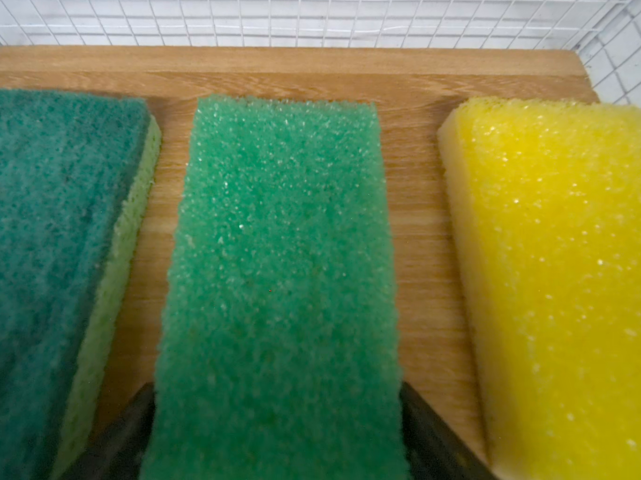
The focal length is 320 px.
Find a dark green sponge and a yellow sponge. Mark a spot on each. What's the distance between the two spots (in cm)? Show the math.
Dark green sponge: pixel (276, 423), depth ≈ 7.9 cm
Yellow sponge: pixel (592, 270), depth ≈ 9.3 cm
Offset across the image ≈ 9.9 cm
Depth offset = 9.3 - 7.9 = 1.4 cm
Distance = √(offset across the image² + depth offset²) = √(9.9² + 1.4²) = 10.0 cm
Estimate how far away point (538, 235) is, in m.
0.098
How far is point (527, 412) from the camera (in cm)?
8.3
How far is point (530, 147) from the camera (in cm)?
11.0
